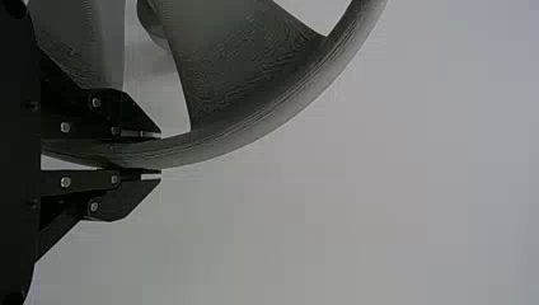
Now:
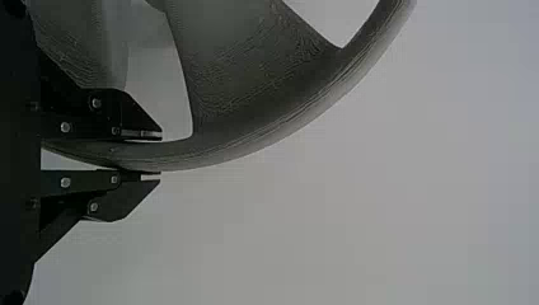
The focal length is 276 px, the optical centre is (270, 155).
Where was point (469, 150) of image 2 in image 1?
[392, 128]
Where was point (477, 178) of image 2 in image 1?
[399, 148]
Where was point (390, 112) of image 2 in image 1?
[333, 104]
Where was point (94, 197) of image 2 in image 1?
on the gripper
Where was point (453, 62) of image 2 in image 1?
[376, 65]
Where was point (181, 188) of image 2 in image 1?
[178, 171]
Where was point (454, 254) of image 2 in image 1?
[386, 205]
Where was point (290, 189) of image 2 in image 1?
[261, 166]
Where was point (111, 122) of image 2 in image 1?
on the gripper
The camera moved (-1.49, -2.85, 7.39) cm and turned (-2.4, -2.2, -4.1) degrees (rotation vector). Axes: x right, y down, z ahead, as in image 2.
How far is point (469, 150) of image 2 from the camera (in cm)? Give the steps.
Same point in image 1: (392, 128)
Lens distortion: small
With the camera's turn undone = (392, 128) rotated by (2.4, 2.2, 4.1) degrees = (408, 125)
Parallax in x = 408 - 469 = -61 px
Pixels from centre = 408 - 270 = 138 px
Depth = (focal length * move right - pixels from centre * move ahead) / parallax = (276 * (-1.49) - 138 * 7.39) / (-61) = (-411.24 - 1019.82) / (-61) = -1431.06 / (-61) = 23.5 cm
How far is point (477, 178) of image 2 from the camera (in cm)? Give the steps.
Same point in image 1: (399, 148)
Lens distortion: small
With the camera's turn undone = (399, 148) rotated by (2.4, 2.2, 4.1) degrees = (413, 146)
Parallax in x = 413 - 477 = -64 px
Pixels from centre = 413 - 270 = 143 px
Depth = (focal length * move right - pixels from centre * move ahead) / parallax = (276 * (-1.49) - 143 * 7.39) / (-64) = (-411.24 - 1056.77) / (-64) = -1468.01 / (-64) = 22.9 cm
